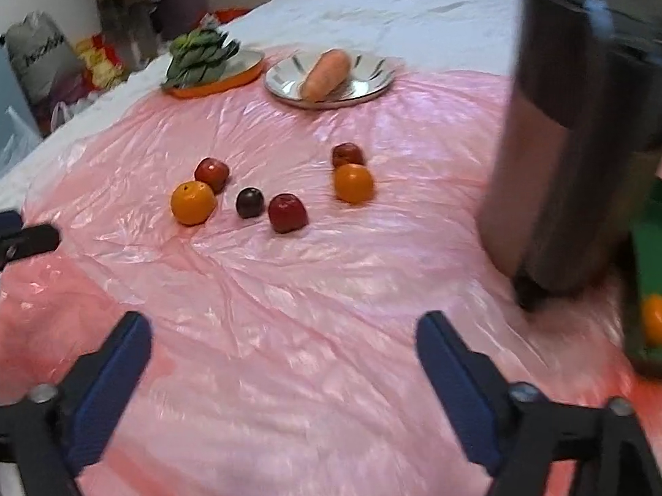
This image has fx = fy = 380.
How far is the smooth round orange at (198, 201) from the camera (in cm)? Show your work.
Actual size ~ 4.3 cm
Edge pixels: (171, 207), (215, 198)
Size in pixels = sqrt((215 - 171)**2 + (207 - 198)**2) = 45 px
Depth = focal length * actual size / size in pixels = 380 * 4.3 / 45 = 36.3 cm
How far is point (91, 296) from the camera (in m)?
0.28
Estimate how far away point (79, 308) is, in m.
0.27
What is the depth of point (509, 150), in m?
0.23
